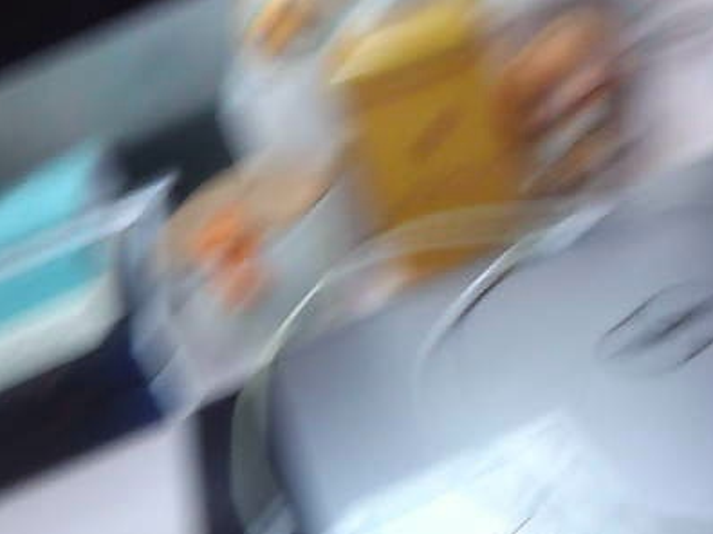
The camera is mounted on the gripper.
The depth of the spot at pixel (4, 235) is 51.6 cm.
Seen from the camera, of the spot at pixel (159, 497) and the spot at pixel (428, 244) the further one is the spot at pixel (428, 244).
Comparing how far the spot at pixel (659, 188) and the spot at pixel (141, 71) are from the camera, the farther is the spot at pixel (141, 71).
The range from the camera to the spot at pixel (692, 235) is 40.8 cm.
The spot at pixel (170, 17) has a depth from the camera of 64.2 cm.
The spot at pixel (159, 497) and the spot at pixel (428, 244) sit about 20.9 cm from each other.
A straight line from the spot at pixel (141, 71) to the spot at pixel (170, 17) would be 4.7 cm long.
